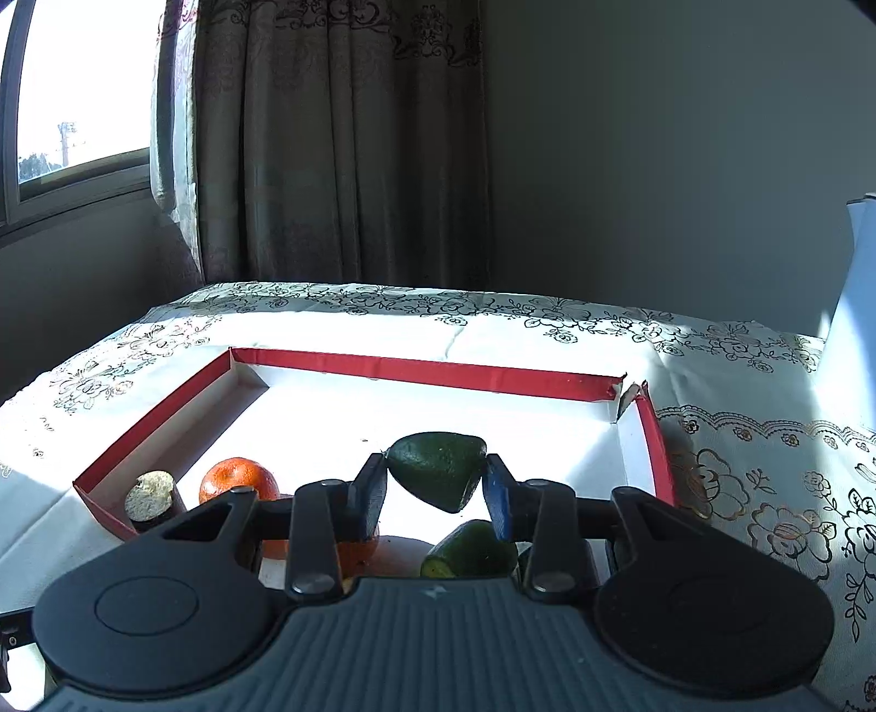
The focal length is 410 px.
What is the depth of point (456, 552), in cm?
15.6
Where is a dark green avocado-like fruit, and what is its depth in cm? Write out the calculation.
Position in the image: (439, 468)
Edges: (417, 498), (450, 433)
Apparent size = sqrt((450 - 417)**2 + (498 - 433)**2) = 73 px
True size ~ 2.3 cm
Depth = focal length * true size / apparent size = 410 * 2.3 / 73 = 12.9 cm
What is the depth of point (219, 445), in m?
0.259
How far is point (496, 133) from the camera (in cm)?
108.7
